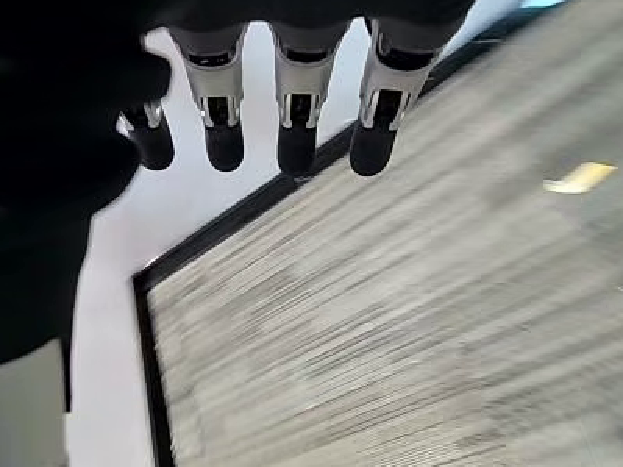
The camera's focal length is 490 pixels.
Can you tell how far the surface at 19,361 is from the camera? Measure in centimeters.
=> The depth is 5.9 centimeters.
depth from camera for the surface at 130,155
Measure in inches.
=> Roughly 2.9 inches from the viewpoint.
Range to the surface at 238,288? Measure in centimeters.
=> 90.6 centimeters from the camera.
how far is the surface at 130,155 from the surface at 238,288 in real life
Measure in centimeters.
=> About 84.7 centimeters apart.
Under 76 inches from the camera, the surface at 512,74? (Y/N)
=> Y
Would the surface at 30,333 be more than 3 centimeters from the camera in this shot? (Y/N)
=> Y
